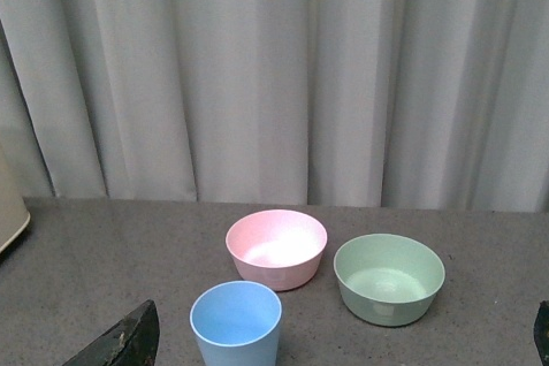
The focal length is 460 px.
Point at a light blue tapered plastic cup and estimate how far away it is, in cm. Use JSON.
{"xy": [236, 314], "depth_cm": 42.8}
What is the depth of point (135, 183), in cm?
69.8
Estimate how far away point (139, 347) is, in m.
0.09
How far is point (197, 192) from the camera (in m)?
0.72
